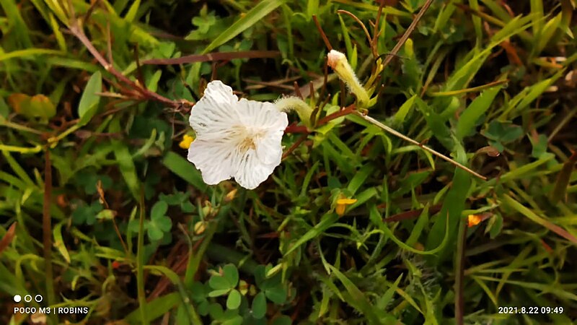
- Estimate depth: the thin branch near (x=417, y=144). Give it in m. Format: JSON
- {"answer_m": 0.239}
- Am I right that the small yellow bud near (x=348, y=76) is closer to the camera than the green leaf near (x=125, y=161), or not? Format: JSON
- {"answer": true}
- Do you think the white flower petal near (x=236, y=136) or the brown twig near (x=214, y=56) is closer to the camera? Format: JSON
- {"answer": "white flower petal"}
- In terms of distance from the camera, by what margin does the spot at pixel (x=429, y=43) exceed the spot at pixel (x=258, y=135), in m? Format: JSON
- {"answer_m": 0.046}
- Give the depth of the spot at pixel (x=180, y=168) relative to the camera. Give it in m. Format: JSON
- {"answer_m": 0.272}
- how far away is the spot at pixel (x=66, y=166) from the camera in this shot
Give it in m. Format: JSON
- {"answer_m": 0.277}
